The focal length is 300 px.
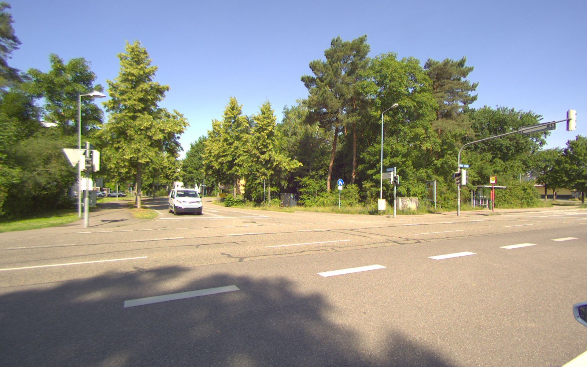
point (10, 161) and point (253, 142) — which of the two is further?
point (253, 142)

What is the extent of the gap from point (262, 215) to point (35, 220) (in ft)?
37.8

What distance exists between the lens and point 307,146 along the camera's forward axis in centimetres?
4033

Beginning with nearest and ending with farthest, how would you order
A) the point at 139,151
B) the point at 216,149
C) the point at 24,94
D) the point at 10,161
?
the point at 10,161 < the point at 139,151 < the point at 24,94 < the point at 216,149

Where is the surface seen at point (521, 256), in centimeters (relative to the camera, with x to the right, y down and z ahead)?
(501, 151, 668)

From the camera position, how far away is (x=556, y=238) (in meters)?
9.22

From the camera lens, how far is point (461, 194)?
117 ft

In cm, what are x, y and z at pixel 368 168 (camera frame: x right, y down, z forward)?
(707, -166, 2935)

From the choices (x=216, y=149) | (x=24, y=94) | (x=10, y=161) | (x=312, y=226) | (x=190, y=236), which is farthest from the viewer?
(x=216, y=149)

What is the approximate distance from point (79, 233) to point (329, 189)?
30795mm

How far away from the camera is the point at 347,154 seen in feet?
123

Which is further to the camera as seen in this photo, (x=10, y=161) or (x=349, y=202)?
(x=349, y=202)

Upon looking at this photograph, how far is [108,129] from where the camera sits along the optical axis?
23165 mm

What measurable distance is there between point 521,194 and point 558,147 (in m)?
27.2

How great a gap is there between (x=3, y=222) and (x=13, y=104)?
1666cm

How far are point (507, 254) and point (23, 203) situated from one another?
80.6 ft

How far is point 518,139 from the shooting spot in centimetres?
4269

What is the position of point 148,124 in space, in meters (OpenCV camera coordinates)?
(-11.17, -4.45, 22.78)

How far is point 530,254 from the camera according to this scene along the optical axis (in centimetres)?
690

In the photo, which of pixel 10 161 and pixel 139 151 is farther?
pixel 139 151

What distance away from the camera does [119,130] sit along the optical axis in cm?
2338

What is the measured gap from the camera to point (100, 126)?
2294cm

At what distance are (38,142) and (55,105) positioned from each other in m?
3.93
